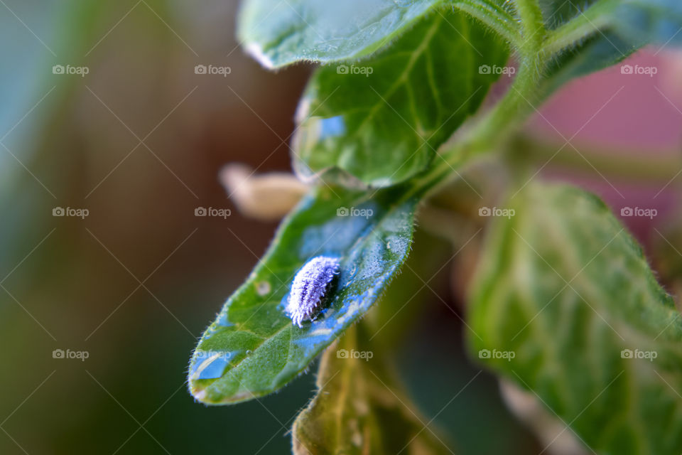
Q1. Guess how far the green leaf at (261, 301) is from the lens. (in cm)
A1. Around 4.8 cm.

